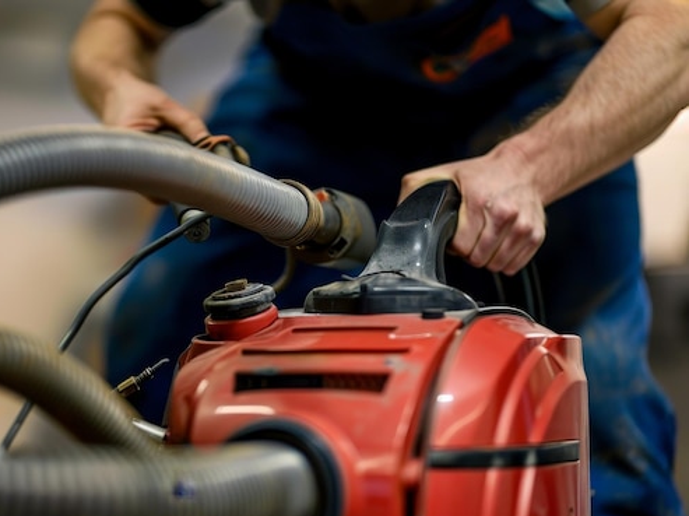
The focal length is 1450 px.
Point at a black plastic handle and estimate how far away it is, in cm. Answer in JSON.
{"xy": [404, 262], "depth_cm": 113.6}
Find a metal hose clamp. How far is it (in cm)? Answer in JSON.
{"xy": [310, 218], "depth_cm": 115.7}
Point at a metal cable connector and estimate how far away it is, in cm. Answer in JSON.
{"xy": [139, 379], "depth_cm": 119.1}
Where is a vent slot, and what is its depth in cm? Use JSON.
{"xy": [310, 381], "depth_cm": 98.2}
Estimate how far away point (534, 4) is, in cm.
150.2
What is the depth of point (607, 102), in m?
1.336
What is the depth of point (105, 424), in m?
0.943
